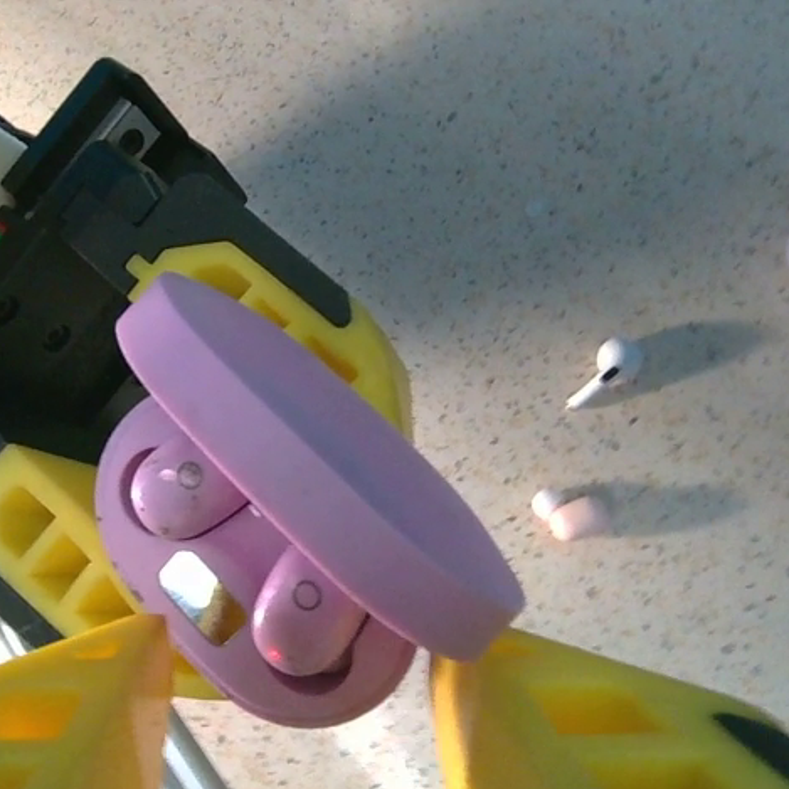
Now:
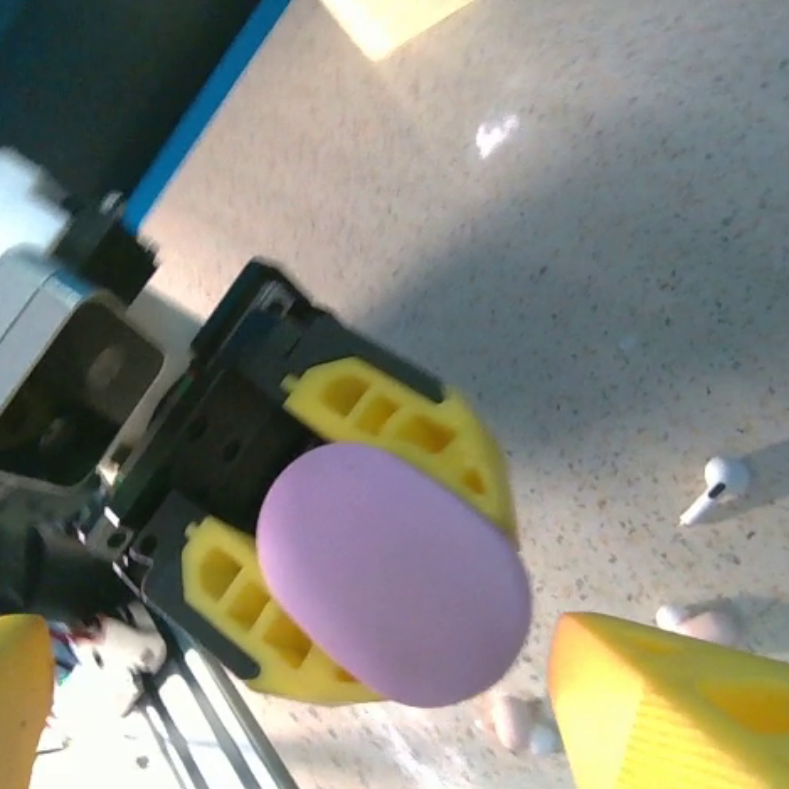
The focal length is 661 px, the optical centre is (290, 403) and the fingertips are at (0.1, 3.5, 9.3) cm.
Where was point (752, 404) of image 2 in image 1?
[653, 285]
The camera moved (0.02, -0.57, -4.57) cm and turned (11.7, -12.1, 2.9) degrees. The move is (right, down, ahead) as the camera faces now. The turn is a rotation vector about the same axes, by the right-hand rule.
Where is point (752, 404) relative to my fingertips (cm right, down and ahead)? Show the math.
Same point in image 1: (653, 285)
Lens distortion: small
With the camera's turn undone = (653, 285) rotated by (-11.7, 12.1, -2.9) degrees = (848, 390)
Parallax in x = 848 - 752 = 96 px
Pixels from centre = 848 - 290 = 558 px
Depth = (focal length × move right - pixels from centre × move ahead) / parallax = (661 × 0.02 - 558 × (-4.57)) / 96 = (13.22 - (-2550.06)) / 96 = 2563.28 / 96 = 26.7 cm
Right of the camera ≈ 19.0 cm
Down from the camera ≈ 0.0 cm
Offset = (right, down, depth) - fingertips = (19.0, 0.0, 26.7) - (0.1, 3.5, 9.3) = (18.9, -3.5, 17.4) cm
Between the fingers? no
